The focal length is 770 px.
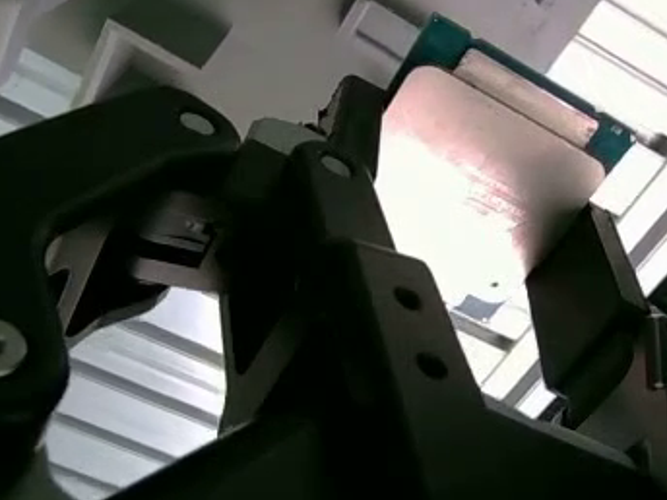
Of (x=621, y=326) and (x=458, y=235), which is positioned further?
(x=458, y=235)

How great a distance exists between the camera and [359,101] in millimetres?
134

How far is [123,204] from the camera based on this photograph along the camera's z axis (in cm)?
9.3

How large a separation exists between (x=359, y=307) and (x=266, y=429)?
0.63 inches

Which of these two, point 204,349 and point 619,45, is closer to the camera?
point 619,45

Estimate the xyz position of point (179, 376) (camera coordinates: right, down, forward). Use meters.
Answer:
(-0.076, 0.063, 0.397)

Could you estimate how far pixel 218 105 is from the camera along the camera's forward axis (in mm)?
306

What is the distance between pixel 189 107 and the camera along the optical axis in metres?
0.110

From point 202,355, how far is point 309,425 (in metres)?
0.319

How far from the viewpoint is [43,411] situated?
0.213 ft

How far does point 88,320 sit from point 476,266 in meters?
0.078

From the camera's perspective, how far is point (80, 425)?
0.423 metres

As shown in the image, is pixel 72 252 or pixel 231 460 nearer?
pixel 231 460

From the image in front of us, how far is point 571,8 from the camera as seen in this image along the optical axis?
0.266 metres

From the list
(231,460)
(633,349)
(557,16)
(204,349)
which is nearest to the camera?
(231,460)

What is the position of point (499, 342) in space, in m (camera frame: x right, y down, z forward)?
(0.079, 0.044, 0.364)

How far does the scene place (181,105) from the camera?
109mm

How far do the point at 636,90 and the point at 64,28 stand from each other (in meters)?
0.219

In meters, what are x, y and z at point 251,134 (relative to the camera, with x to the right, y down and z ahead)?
(-0.012, -0.018, 0.119)

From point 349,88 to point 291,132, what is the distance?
2.0 centimetres

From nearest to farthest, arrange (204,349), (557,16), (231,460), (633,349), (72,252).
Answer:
1. (231,460)
2. (72,252)
3. (633,349)
4. (557,16)
5. (204,349)

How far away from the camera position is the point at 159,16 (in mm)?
273

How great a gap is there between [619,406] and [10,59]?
0.434 feet
